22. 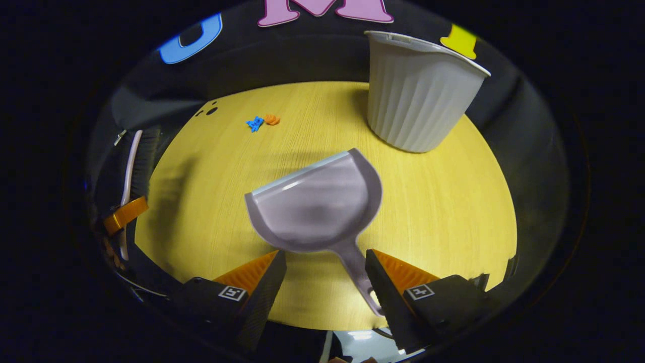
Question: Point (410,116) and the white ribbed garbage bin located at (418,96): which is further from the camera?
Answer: Point (410,116).

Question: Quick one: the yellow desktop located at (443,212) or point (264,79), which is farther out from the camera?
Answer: Point (264,79).

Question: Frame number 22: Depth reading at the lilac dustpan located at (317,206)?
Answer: 9.5 inches.

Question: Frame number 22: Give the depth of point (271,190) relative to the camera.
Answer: 9.9 inches.

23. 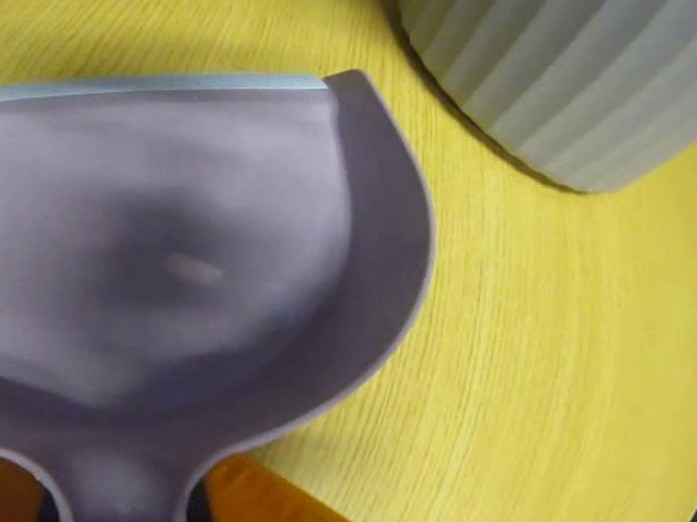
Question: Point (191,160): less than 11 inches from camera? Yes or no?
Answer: Yes.

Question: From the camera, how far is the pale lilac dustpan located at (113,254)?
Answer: 5.5 inches.

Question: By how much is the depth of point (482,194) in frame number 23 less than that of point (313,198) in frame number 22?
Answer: 1.3 inches.

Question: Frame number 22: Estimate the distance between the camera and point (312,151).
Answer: 11.9 inches.

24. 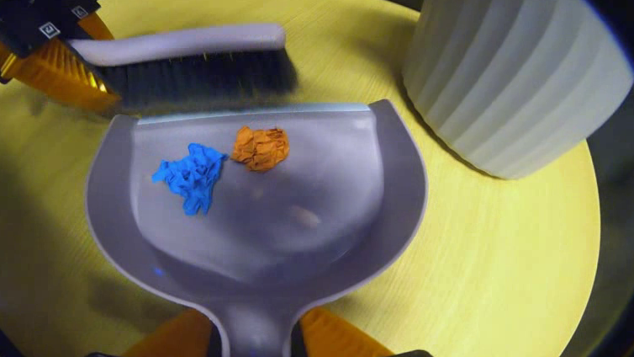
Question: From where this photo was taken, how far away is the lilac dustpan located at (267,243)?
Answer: 5.9 inches.

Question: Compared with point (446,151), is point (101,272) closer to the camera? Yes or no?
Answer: Yes.

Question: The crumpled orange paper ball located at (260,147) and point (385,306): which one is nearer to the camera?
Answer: Point (385,306).

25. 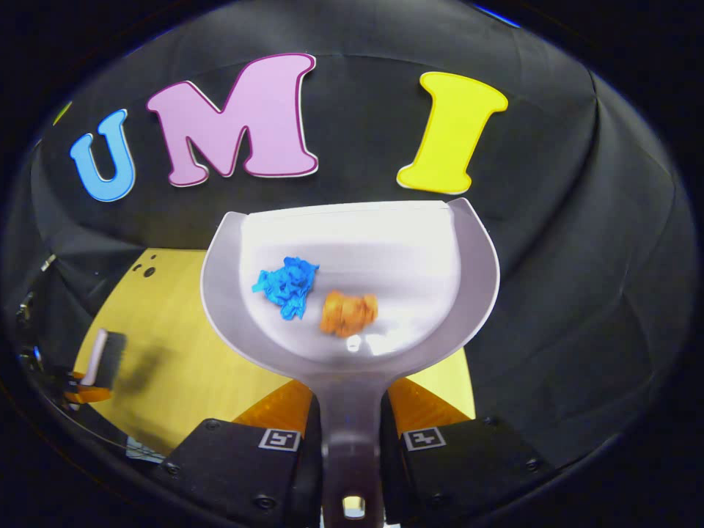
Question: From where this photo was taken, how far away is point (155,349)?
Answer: 15.7 inches.

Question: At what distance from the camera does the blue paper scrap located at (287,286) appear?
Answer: 6.6 inches.

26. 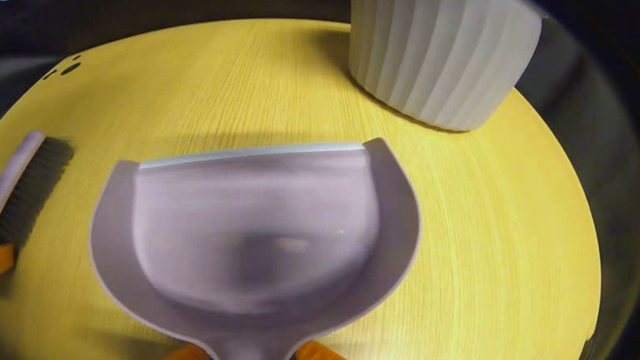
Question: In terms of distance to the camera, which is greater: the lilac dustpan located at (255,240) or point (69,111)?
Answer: Point (69,111).

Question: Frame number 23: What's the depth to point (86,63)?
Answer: 6.6 inches.

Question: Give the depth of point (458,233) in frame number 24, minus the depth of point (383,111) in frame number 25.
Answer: -6.4 inches.

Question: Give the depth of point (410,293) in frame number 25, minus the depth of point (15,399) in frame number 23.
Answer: 2.0 inches.

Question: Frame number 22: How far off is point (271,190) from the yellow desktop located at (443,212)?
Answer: 11.5 inches.

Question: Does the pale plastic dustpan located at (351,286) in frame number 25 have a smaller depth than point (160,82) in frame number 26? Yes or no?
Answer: Yes.

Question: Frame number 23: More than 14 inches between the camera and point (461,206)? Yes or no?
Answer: No.

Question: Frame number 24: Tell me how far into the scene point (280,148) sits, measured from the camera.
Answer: 6.8 inches.

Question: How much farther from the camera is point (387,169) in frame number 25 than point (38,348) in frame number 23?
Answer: 12.1 inches.

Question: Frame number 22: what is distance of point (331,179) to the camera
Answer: 10.2 inches.

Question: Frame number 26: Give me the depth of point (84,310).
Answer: 4.0 inches.

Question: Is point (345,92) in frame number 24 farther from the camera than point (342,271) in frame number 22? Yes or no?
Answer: Yes.

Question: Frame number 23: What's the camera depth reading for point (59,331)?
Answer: 5.0 inches.

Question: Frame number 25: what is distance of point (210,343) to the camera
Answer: 17.8 inches.

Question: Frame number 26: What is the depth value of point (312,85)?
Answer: 10.0 inches.

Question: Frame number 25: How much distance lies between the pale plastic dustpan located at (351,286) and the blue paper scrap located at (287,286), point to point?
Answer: 1.9 inches.

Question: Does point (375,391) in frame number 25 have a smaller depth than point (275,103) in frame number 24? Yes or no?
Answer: Yes.

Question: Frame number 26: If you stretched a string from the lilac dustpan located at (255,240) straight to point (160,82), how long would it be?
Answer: 9.6 inches.

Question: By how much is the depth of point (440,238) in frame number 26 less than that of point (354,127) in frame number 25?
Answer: 7.4 inches.

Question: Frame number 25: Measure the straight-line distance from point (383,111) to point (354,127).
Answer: 2.6 inches.

